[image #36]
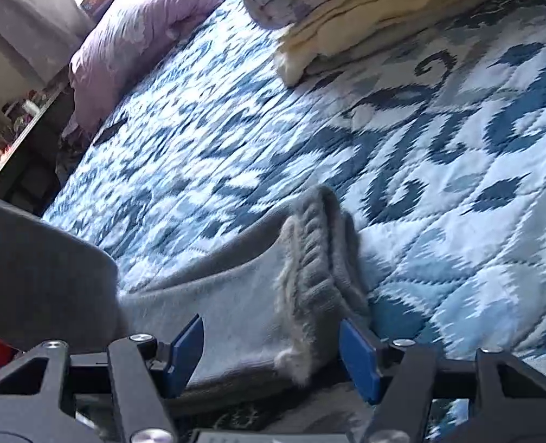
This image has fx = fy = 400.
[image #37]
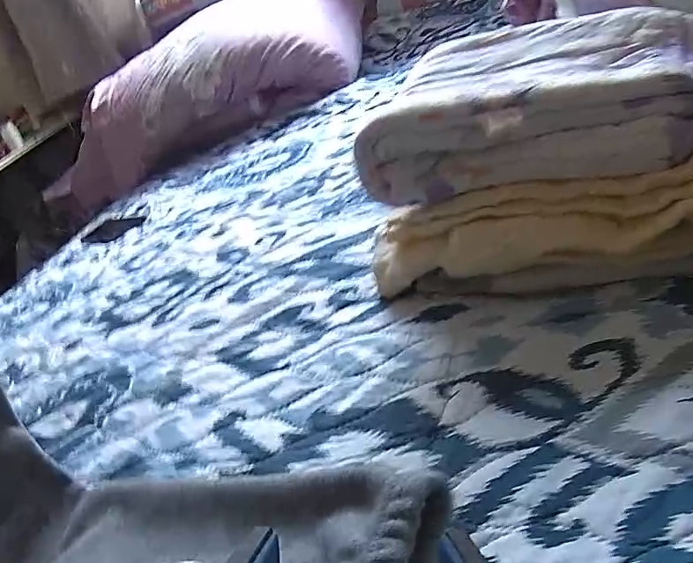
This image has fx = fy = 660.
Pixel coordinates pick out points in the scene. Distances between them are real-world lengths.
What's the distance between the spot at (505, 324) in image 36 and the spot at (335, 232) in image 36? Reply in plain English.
Looks like 10.4 cm.
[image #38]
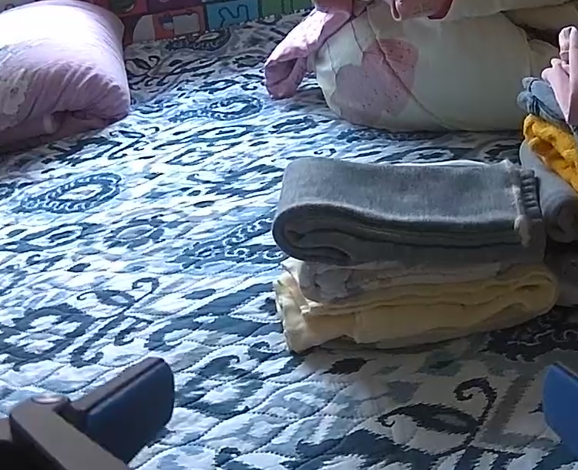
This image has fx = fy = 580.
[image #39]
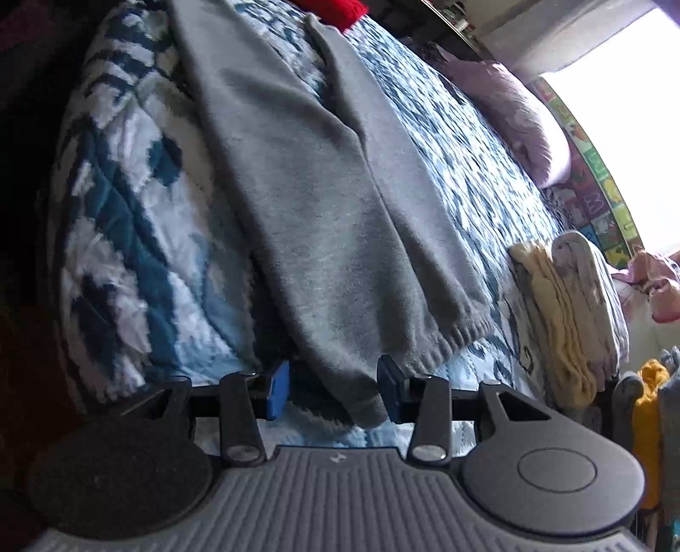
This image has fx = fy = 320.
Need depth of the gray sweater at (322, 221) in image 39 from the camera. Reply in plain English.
I'd say 18.7 cm.
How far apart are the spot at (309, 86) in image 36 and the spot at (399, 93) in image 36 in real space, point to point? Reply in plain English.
Just about 13.3 cm.
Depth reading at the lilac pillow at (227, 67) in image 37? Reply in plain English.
Maybe 123.1 cm.
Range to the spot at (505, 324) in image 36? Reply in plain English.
The camera is 15.3 cm from the spot at (505, 324) in image 36.
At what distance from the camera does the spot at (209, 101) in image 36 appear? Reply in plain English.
Somewhere near 57.6 cm.
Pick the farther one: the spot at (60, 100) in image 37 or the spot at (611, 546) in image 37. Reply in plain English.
The spot at (60, 100) in image 37 sits farther back.
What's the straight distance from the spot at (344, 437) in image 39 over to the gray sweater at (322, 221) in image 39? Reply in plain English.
About 12.5 cm apart.
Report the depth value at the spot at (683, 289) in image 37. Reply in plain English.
34.3 cm or so.
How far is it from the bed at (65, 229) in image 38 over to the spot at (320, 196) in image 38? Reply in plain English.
The distance is about 51.9 cm.
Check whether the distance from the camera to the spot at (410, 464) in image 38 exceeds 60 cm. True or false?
False.
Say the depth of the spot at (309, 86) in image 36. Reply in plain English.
The spot at (309, 86) in image 36 sits about 41.4 cm away.
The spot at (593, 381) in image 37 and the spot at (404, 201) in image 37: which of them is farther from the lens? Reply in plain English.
The spot at (404, 201) in image 37 is deeper.
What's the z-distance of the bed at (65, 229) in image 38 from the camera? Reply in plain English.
About 86.8 cm from the camera.
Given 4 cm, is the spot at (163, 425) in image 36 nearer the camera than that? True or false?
False.
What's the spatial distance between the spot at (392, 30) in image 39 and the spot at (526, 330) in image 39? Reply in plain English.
Approximately 214.9 cm.
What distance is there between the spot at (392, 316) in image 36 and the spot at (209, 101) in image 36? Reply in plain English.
Roughly 46.9 cm in a straight line.
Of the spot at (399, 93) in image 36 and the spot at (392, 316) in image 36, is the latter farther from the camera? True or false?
False.
